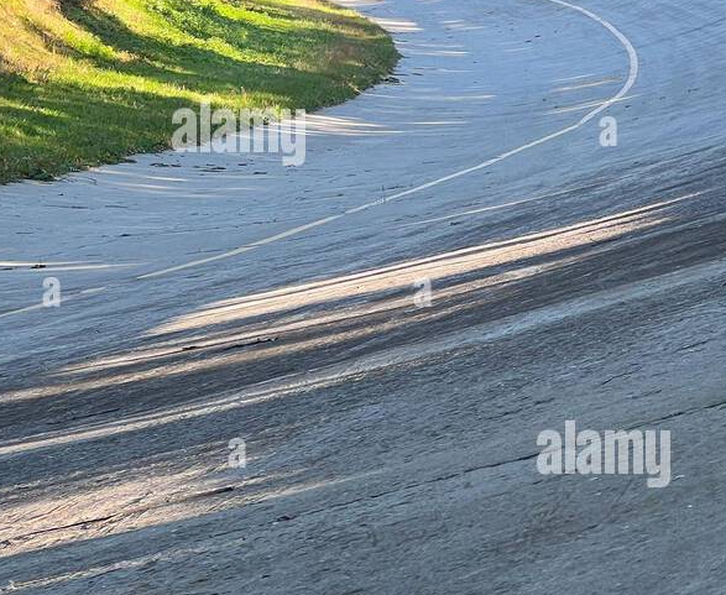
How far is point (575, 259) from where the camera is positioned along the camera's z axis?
10964 mm

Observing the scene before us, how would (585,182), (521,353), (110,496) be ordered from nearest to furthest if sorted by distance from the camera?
(110,496), (521,353), (585,182)

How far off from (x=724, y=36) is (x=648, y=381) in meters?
30.6

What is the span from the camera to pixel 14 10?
1132 inches

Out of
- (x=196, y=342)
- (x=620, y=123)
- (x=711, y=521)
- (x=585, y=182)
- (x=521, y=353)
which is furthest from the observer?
(x=620, y=123)

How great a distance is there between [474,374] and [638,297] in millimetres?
1507

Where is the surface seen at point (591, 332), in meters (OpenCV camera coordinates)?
(1.28, 0.19, 8.50)

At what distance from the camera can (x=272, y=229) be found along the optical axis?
17.0m

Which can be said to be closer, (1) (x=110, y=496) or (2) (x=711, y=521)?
(2) (x=711, y=521)

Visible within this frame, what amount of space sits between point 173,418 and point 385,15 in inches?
1651

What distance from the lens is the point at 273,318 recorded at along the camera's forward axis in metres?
10.7

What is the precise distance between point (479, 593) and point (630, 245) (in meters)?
6.24

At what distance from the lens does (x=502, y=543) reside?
5.66m

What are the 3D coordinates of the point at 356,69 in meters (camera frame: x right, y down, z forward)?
(-0.14, -5.29, 34.29)

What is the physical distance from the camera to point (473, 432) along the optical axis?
7064mm

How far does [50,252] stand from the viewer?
15.9m

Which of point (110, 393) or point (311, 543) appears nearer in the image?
point (311, 543)

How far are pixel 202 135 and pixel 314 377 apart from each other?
16.7 metres

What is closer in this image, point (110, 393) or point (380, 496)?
point (380, 496)

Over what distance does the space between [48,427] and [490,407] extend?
2526mm

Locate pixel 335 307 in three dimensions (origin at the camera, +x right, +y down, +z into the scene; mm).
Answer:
(-201, 70, 10843)

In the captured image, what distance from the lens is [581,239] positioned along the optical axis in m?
12.0

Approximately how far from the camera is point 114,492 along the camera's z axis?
6.74m
